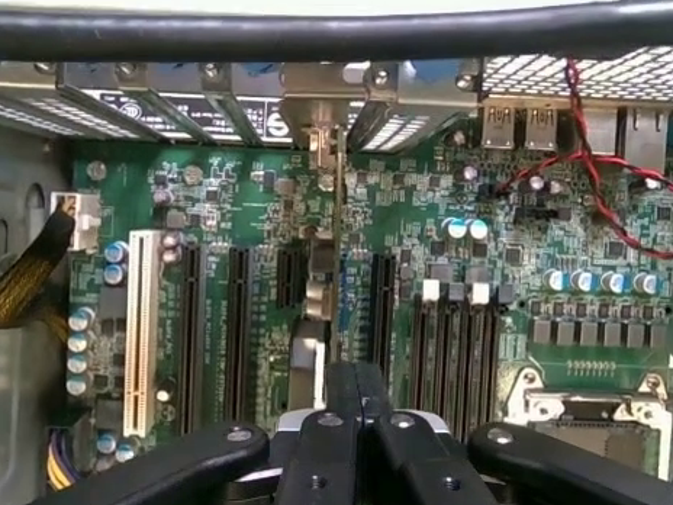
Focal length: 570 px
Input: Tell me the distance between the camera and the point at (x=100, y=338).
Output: 24.5 cm
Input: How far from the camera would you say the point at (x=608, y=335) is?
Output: 25.3 cm
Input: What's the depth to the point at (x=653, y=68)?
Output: 17.1 cm
